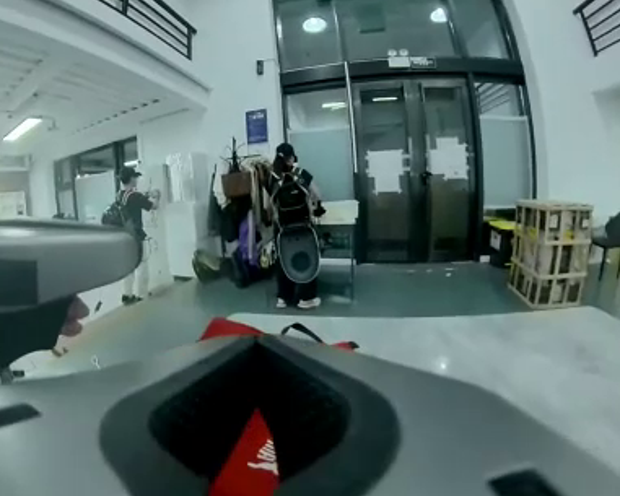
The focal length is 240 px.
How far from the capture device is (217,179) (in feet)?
8.716

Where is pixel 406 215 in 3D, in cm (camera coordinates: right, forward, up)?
(126.3, 320.7, 40.3)

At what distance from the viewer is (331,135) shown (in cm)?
308.6

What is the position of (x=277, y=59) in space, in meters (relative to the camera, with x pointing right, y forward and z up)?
(-0.338, 2.731, 2.531)

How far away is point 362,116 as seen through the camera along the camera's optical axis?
2.975 meters

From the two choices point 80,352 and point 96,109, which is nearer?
point 80,352

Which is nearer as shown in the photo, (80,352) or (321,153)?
(80,352)

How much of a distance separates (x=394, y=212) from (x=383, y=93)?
1561 millimetres

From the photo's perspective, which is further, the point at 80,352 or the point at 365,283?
the point at 365,283

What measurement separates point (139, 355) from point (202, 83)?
3.212 m

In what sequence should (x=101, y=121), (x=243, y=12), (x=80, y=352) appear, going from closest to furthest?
(x=80, y=352) → (x=243, y=12) → (x=101, y=121)

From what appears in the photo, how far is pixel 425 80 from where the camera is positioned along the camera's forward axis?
2.751 meters

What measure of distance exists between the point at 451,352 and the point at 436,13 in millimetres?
4263

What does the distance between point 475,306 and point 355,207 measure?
4.818ft

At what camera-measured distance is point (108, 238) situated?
9.2 centimetres

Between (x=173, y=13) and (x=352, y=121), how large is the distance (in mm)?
2821

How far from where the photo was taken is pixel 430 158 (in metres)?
2.989

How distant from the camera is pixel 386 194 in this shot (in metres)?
3.180

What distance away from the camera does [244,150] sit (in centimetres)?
292.7

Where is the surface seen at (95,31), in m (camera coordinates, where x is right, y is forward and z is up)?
(-1.652, 1.033, 1.738)

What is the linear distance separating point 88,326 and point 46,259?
2809 millimetres

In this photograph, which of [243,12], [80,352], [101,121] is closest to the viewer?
[80,352]

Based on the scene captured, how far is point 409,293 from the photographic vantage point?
100.00 inches
